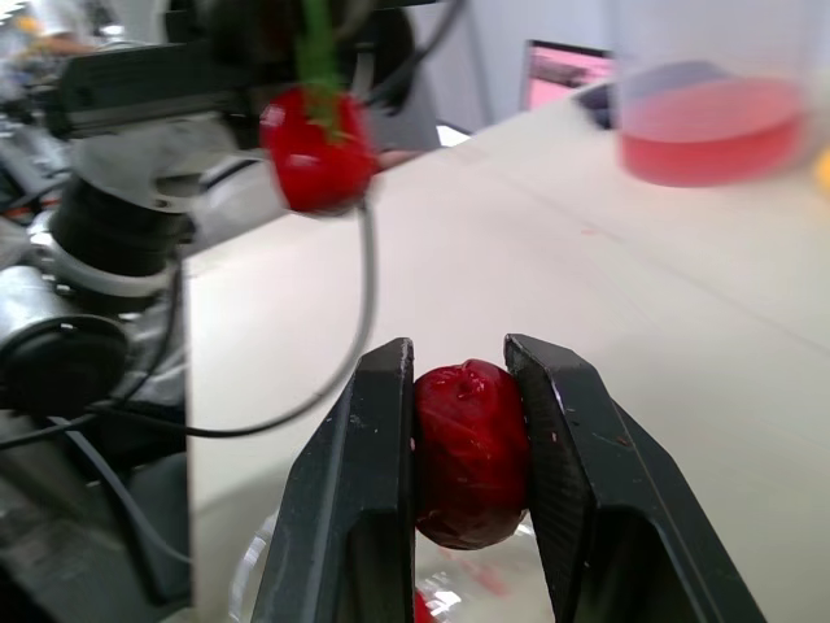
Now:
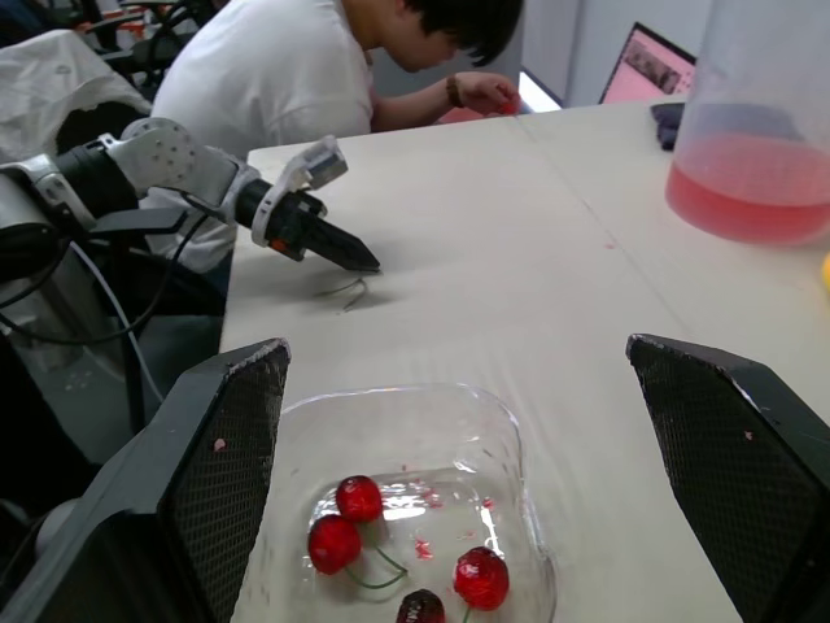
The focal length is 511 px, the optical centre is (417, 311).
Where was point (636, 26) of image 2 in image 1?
[534, 44]
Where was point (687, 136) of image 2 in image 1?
[630, 105]
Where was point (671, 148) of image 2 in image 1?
[610, 126]
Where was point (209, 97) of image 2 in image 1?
hidden
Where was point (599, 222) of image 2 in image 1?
[568, 212]
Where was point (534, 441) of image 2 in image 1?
hidden
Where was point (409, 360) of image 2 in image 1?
hidden
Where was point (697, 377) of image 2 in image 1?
on the gripper
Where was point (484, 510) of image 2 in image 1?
hidden
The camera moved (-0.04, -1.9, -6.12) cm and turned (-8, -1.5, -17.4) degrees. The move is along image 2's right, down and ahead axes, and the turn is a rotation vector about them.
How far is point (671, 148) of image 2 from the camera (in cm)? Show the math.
Match in image 1: (610, 126)
Lens distortion: small
With the camera's turn undone = (610, 126) rotated by (8, 1.5, 17.4) degrees = (697, 114)
Shift in y = 114 - 148 = -34 px
Pixels from centre = 114 - 311 = -197 px
Depth = (focal length × move down - pixels from centre × move ahead) / shift = (511 × (-1.9) - (-197) × (-6.12)) / (-34) = (-970.9 - 1205.64) / (-34) = -2176.54 / (-34) = 64.0 cm
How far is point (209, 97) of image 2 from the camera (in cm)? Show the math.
Match in image 1: hidden, so can't triangulate
Depth ≈ 79.9 cm
